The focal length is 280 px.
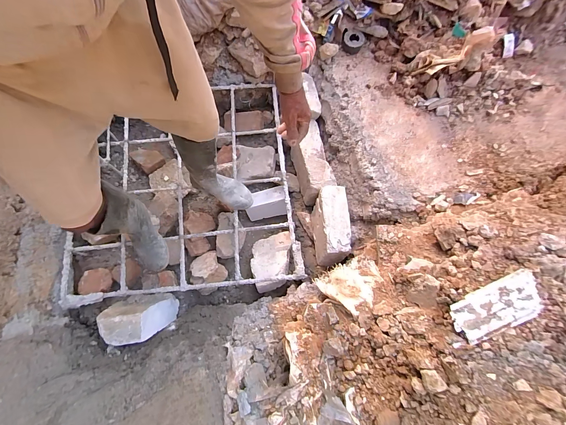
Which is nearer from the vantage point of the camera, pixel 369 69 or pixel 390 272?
pixel 390 272

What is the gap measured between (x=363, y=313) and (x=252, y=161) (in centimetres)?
85.6

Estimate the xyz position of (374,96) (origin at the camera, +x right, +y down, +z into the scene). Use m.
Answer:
(0.376, -0.477, 1.143)

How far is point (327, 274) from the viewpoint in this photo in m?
0.963

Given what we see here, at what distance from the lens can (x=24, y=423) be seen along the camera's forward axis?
77.8 cm

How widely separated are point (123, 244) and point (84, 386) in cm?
46.6

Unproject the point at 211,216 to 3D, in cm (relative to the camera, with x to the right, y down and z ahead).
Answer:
(-33.5, 2.1, 130.7)

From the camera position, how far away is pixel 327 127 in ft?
3.914

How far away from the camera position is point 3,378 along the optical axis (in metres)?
0.810

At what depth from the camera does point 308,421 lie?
0.744 m

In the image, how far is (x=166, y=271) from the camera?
119.0 centimetres

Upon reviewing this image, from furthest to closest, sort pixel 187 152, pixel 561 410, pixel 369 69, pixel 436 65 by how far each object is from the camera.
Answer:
pixel 369 69 → pixel 436 65 → pixel 187 152 → pixel 561 410

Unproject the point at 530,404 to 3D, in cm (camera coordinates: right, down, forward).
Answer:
(54.0, 41.8, 60.8)

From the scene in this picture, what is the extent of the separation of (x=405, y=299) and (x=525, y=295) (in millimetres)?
266

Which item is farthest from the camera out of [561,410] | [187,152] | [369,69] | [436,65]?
[369,69]

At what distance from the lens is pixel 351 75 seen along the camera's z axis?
3.833 ft

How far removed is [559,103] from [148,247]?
1694mm

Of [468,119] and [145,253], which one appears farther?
[468,119]

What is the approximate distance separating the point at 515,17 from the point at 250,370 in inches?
69.81

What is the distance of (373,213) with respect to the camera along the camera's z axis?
1041 mm

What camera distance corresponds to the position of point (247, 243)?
1.302m

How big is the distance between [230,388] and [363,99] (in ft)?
3.717

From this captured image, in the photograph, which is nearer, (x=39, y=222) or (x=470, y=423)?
(x=470, y=423)
